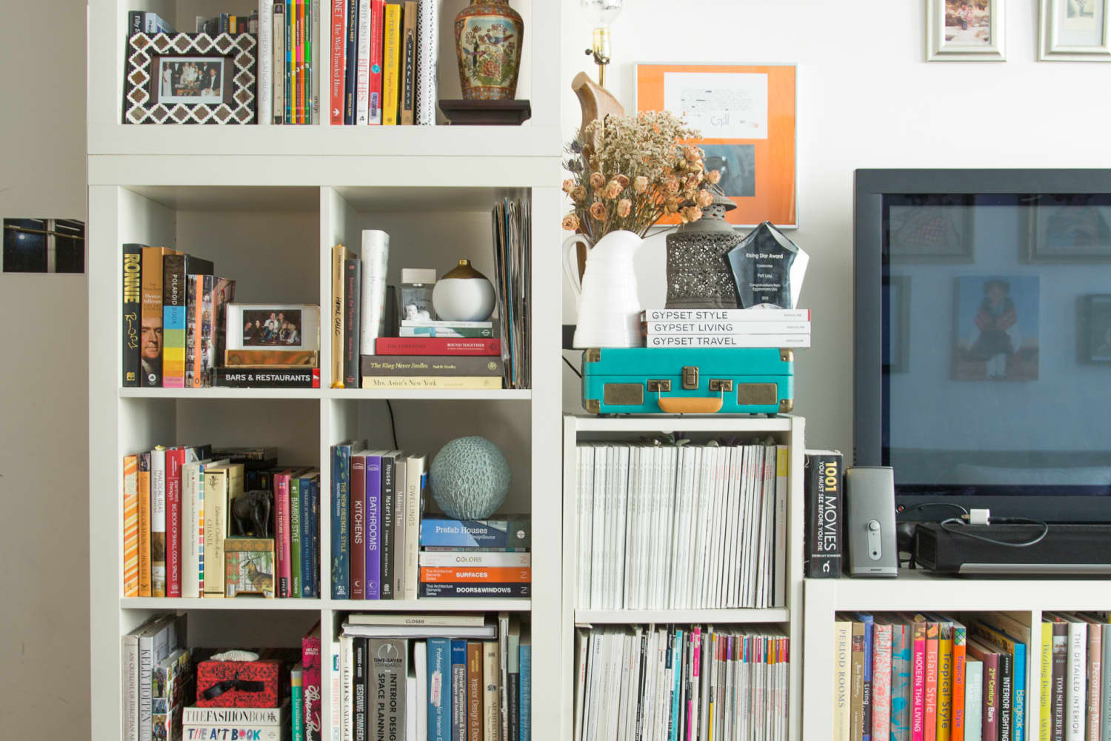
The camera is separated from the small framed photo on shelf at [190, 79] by 152 cm.
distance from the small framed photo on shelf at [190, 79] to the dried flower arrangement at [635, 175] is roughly 75 cm
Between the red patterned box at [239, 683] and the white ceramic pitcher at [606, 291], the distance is 89 cm.
